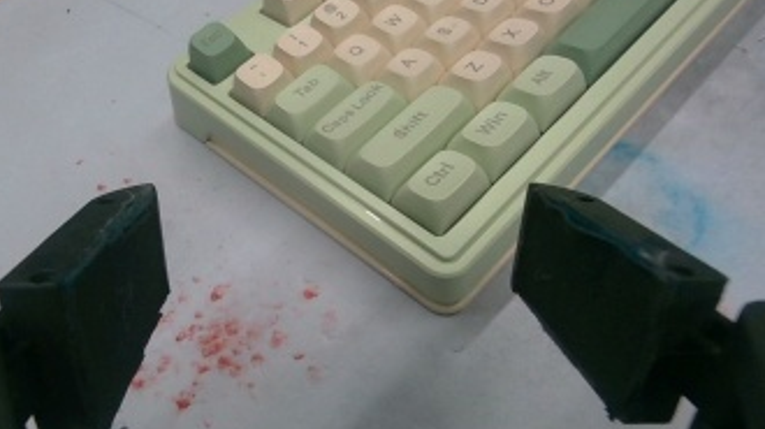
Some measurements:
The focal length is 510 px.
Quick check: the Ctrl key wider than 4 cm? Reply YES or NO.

NO.

